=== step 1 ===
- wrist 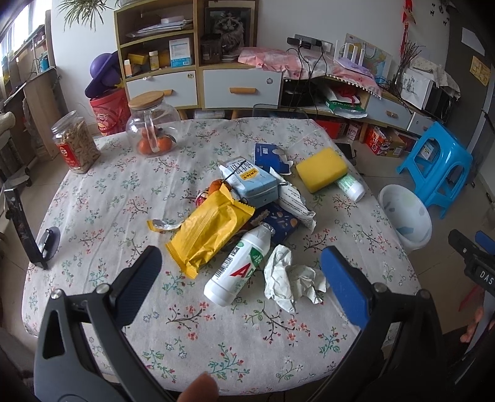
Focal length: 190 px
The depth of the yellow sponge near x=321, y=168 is thirty-two centimetres.
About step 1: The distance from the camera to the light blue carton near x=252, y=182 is twenty-seven centimetres.
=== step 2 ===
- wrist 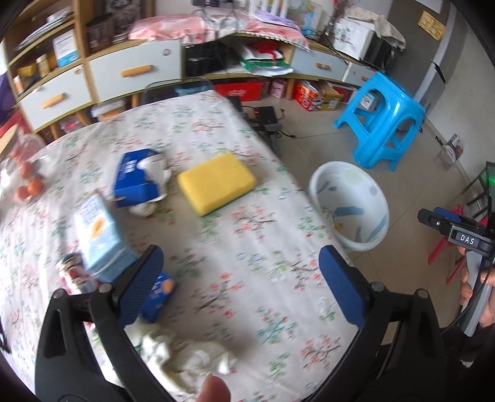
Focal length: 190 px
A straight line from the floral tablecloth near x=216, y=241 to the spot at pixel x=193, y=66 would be seventy-four centimetres long.
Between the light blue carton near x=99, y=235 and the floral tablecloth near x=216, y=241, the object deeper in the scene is the floral tablecloth.
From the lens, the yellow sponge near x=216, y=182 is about twenty-four centimetres away.
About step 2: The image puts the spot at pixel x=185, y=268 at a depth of twenty centimetres.
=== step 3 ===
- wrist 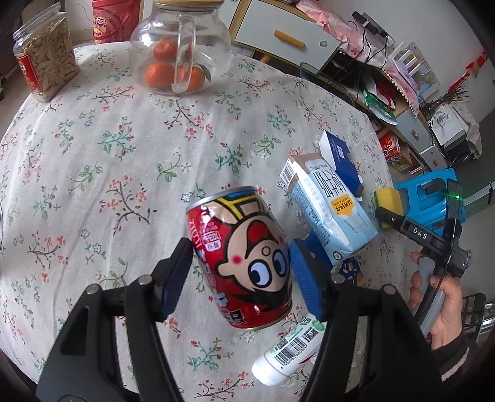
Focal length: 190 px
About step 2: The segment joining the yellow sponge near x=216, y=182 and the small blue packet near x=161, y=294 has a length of fifteen centimetres.
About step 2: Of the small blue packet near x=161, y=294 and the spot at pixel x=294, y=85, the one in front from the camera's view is the small blue packet near x=161, y=294.
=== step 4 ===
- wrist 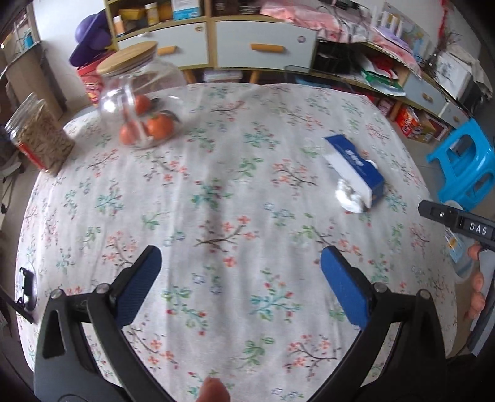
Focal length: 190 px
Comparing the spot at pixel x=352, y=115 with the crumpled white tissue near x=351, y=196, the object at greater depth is the spot at pixel x=352, y=115.
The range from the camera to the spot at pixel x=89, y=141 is twenty-five centimetres.
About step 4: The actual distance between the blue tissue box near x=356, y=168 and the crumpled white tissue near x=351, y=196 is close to three centimetres.
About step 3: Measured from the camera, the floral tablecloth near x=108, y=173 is fifteen centimetres away.
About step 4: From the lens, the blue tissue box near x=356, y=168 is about nineteen centimetres away.
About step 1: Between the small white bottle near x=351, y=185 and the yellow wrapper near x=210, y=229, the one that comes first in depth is the yellow wrapper.
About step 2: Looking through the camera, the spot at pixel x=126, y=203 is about twenty-one centimetres away.
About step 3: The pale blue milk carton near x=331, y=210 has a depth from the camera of seventeen centimetres.
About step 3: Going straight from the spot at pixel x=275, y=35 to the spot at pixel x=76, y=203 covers seventy-four centimetres.
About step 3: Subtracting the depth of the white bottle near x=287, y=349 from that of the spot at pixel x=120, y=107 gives six centimetres.
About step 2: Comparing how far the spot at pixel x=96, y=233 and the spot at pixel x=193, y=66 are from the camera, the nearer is the spot at pixel x=96, y=233.
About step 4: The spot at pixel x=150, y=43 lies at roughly sixteen centimetres from the camera.
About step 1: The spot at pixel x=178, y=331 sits eighteen centimetres from the camera.
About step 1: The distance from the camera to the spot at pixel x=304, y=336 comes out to eighteen centimetres.
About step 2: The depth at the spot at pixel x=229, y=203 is twenty-six centimetres.
